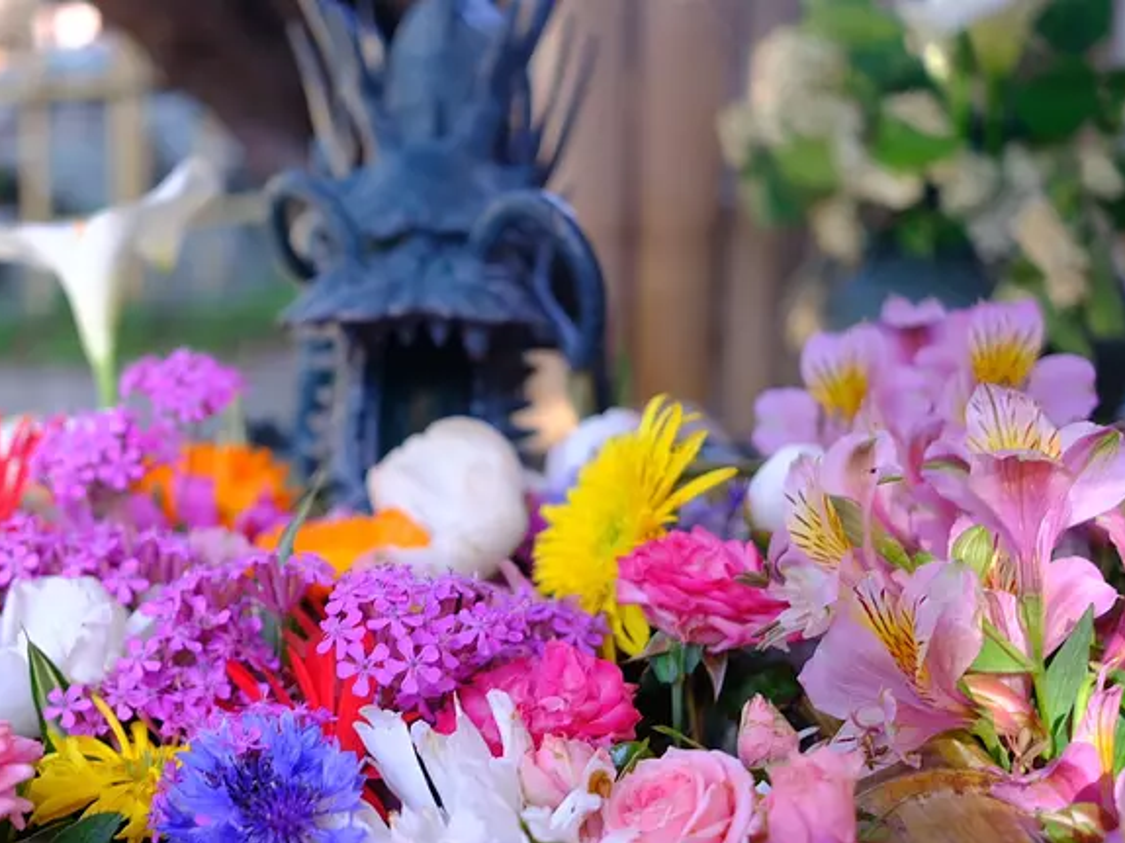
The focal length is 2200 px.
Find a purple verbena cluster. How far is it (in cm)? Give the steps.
Position in the image: (437, 632)
Endpoints: (323, 638), (601, 626)
Apparent size = √((601 - 323)² + (638 - 626)²) = 278 px
Physical size ≈ 6.7 cm
Distance from the camera = focal length × physical size / apparent size = 2200 × 6.7 / 278 = 53.0 cm
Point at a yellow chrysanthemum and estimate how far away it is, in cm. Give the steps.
Position in the image: (621, 515)
Endpoints: (574, 599), (681, 407)
Apparent size = √((681 - 574)² + (599 - 407)²) = 220 px
Physical size ≈ 5.9 cm
Distance from the camera = focal length × physical size / apparent size = 2200 × 5.9 / 220 = 59.0 cm
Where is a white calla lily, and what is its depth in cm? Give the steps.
Position in the image: (108, 255)
Endpoints: (63, 290), (216, 169)
Apparent size = √((216 - 63)² + (290 - 169)²) = 195 px
Physical size ≈ 6.7 cm
Distance from the camera = focal length × physical size / apparent size = 2200 × 6.7 / 195 = 75.6 cm
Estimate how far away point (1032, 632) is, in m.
0.497
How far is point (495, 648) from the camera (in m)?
0.532
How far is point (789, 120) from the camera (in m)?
1.076
